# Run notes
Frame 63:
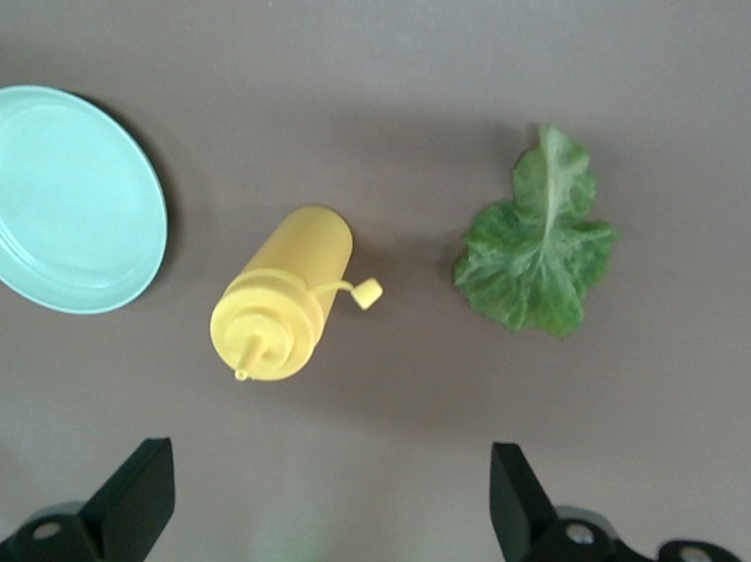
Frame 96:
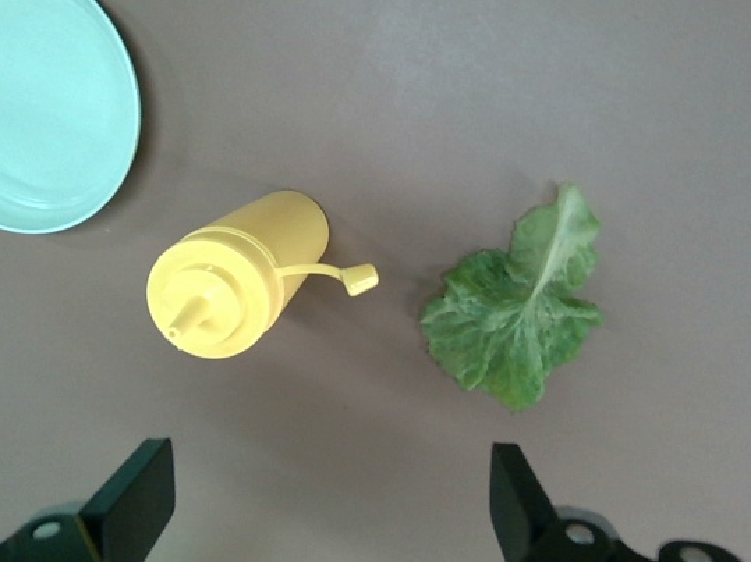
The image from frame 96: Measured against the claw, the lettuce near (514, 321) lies right.
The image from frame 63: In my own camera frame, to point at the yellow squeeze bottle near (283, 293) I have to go up.
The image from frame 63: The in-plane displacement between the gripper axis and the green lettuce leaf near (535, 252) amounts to 0.140 m to the right and 0.035 m up.
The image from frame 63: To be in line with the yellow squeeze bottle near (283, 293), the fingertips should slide 0.038 m to the left.
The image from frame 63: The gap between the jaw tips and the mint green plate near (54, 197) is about 0.425 m.
